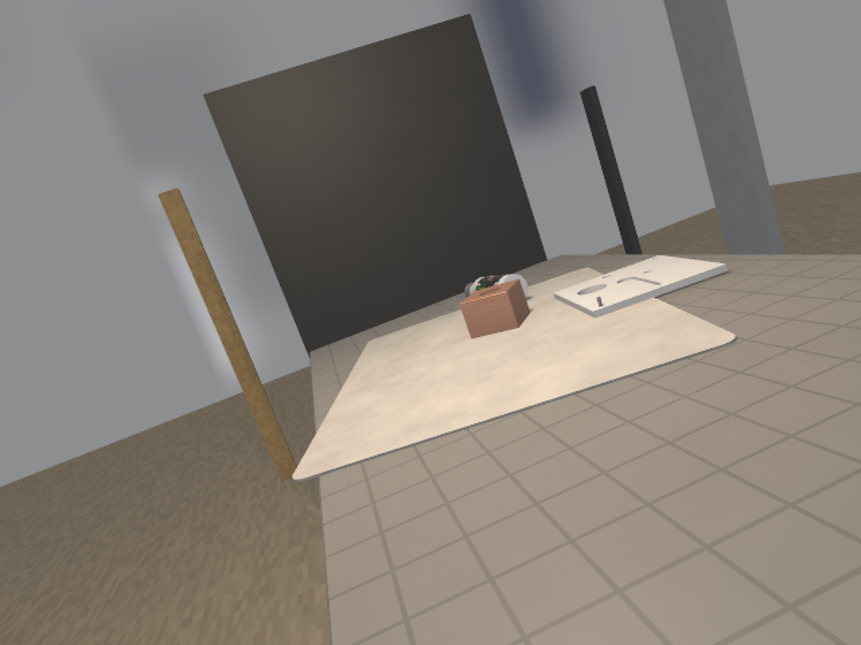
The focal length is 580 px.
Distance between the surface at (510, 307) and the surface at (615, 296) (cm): 13 centimeters
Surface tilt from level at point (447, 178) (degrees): 90°
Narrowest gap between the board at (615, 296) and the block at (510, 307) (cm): 5 centimeters
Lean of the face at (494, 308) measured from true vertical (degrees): 0°
